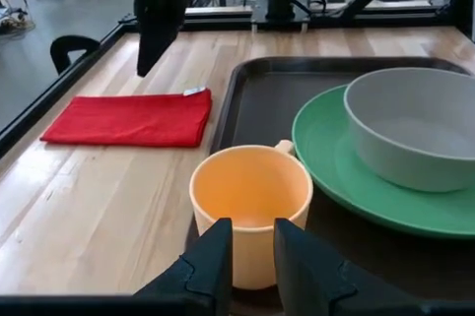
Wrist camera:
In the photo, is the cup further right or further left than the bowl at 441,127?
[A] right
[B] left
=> B
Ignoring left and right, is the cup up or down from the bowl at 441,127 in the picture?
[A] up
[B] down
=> B
